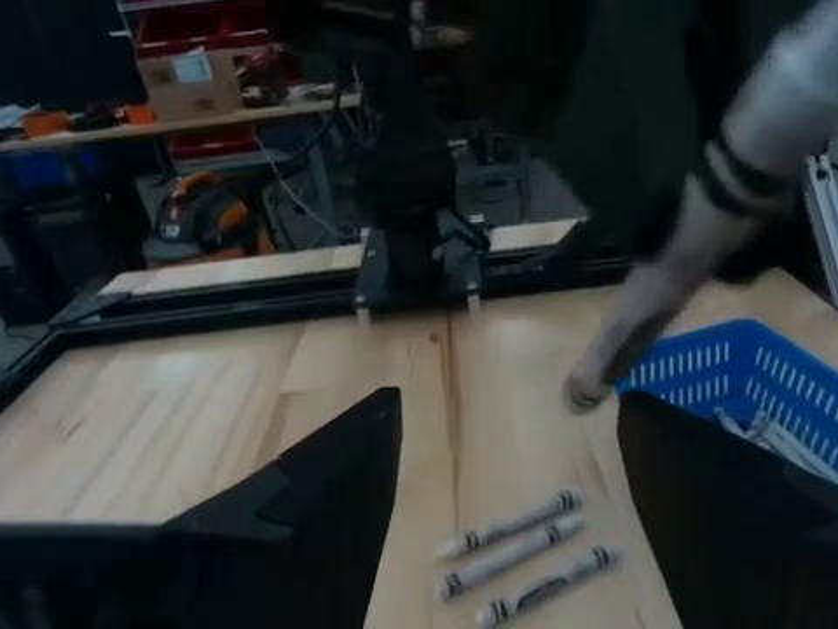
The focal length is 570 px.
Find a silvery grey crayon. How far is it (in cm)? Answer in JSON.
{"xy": [473, 575], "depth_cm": 29.7}
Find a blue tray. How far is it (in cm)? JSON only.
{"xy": [730, 367], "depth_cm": 38.6}
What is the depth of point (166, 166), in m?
3.464
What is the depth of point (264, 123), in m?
2.463
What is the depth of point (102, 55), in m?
3.407
